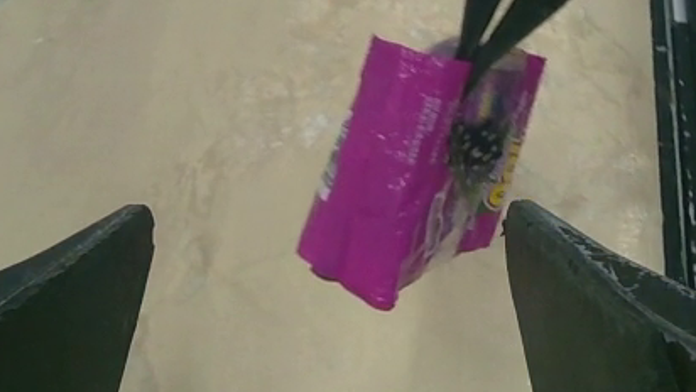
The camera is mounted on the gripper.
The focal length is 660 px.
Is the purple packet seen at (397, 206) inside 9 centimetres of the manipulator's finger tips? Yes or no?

No.

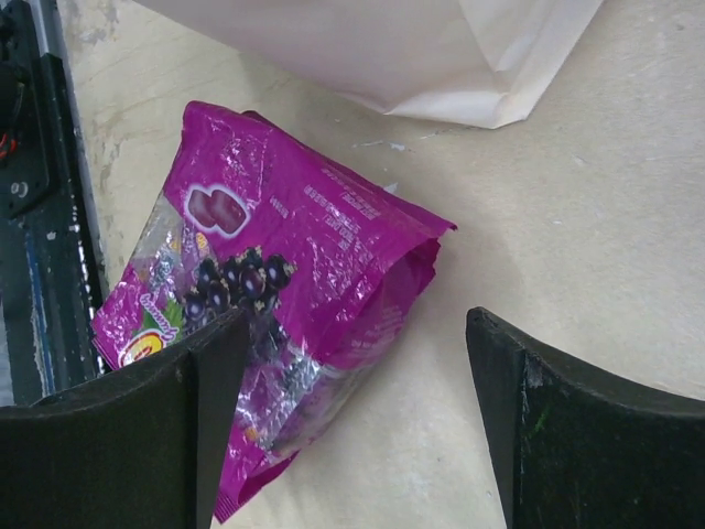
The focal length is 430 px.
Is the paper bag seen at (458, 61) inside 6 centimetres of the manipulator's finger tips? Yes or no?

No.

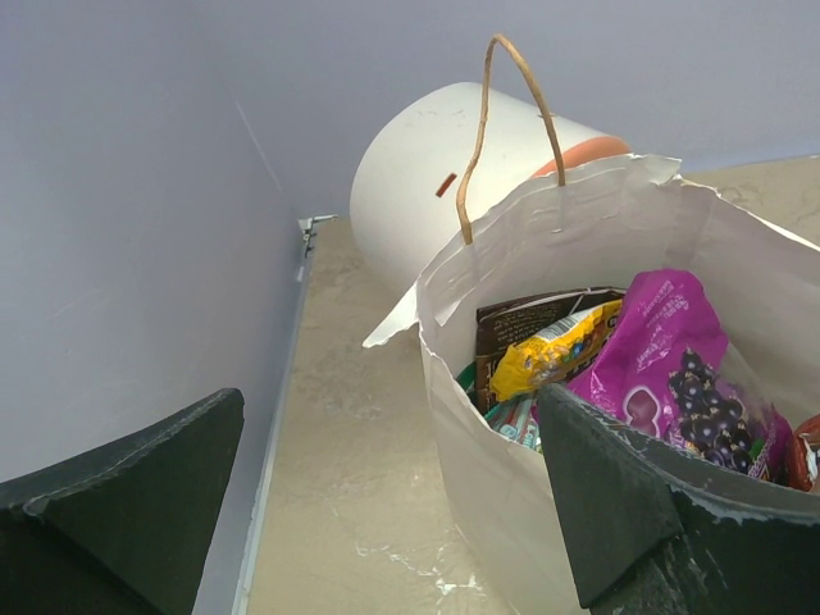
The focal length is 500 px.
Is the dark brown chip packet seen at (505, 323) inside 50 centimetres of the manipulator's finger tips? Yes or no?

Yes.

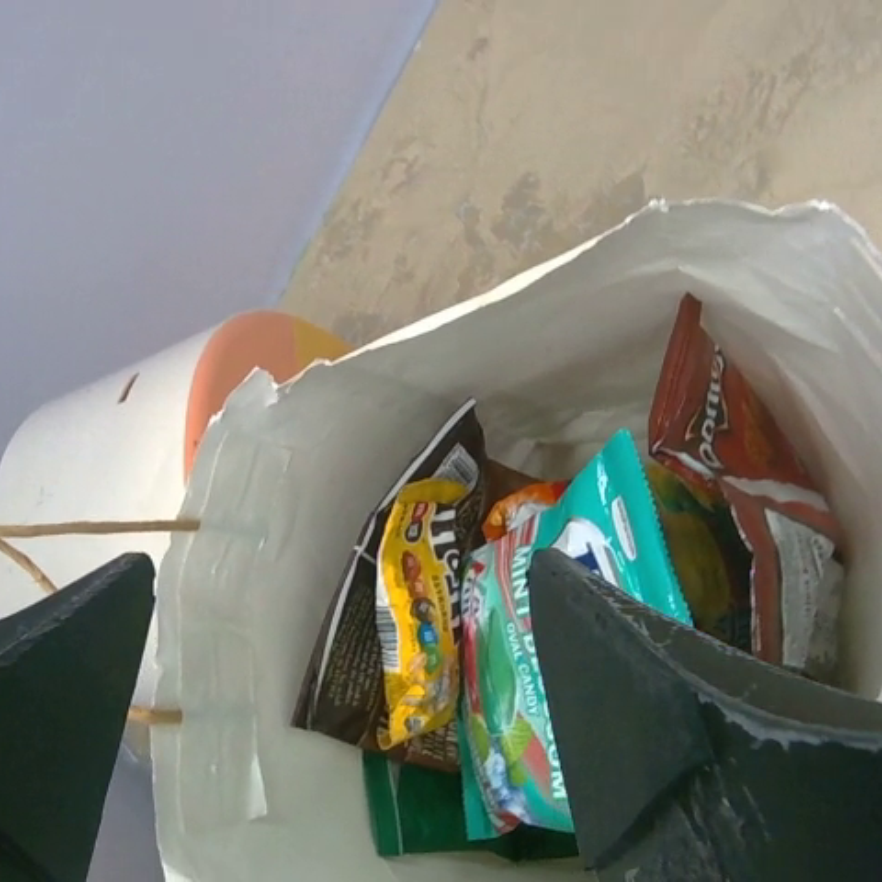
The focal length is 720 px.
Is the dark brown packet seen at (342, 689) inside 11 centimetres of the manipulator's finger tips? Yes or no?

No.

